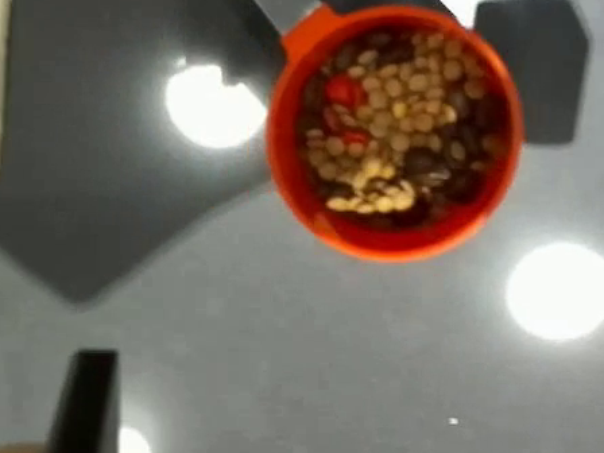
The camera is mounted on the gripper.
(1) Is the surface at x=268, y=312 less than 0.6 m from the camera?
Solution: Yes
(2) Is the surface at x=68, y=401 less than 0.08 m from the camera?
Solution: No
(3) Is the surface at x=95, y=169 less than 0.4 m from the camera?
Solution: Yes
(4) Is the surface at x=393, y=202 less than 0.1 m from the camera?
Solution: No
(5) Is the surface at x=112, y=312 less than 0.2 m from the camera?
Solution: No
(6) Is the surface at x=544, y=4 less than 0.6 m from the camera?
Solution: Yes
